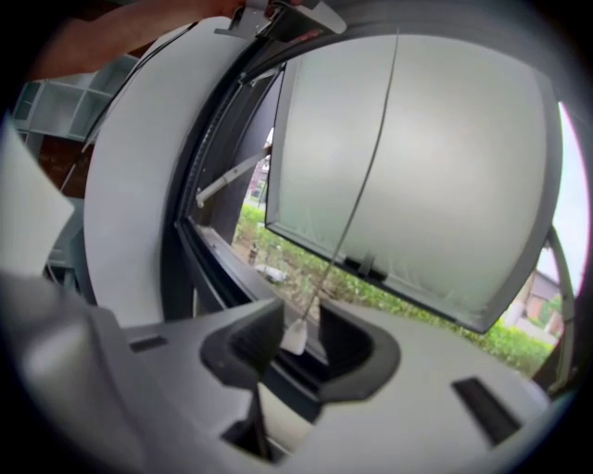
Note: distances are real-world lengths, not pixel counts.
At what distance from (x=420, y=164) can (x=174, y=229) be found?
63.9 centimetres

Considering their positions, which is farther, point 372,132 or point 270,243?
point 270,243

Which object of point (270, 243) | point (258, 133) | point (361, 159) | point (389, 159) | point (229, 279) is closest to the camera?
point (229, 279)

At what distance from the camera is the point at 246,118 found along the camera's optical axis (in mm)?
351

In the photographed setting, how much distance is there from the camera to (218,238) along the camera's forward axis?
369 millimetres

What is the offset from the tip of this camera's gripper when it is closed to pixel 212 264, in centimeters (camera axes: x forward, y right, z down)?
(8.7, -12.9, -0.5)

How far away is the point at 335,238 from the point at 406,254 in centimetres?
19.4

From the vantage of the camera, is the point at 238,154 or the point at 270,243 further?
the point at 270,243

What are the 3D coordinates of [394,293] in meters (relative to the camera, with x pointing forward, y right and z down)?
(0.295, 0.236, 0.152)

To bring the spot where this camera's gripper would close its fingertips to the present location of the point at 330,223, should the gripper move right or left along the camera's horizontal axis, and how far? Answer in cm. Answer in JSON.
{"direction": "right", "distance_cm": 9.7}

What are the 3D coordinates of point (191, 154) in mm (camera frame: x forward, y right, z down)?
(287, -292, -212)

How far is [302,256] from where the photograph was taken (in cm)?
167.2

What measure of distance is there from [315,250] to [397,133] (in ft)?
1.266

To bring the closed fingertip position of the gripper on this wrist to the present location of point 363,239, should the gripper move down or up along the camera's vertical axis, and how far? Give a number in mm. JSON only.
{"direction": "up", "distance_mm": 37}

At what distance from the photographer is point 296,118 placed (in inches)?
15.48

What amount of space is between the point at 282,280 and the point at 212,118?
1.812 meters

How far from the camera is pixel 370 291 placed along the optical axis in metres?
0.909

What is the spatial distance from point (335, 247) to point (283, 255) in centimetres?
148.5

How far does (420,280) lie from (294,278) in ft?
5.185

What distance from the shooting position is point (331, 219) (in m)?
0.405

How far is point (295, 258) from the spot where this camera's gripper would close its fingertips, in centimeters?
165.0

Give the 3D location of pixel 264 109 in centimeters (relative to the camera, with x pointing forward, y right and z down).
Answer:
(39.2, -12.8, -44.1)

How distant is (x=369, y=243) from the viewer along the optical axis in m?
0.344

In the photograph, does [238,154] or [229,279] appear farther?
[238,154]

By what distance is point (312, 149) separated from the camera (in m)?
0.393

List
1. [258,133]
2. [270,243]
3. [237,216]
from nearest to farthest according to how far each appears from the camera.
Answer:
[258,133]
[237,216]
[270,243]

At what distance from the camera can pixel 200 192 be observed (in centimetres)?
33.0
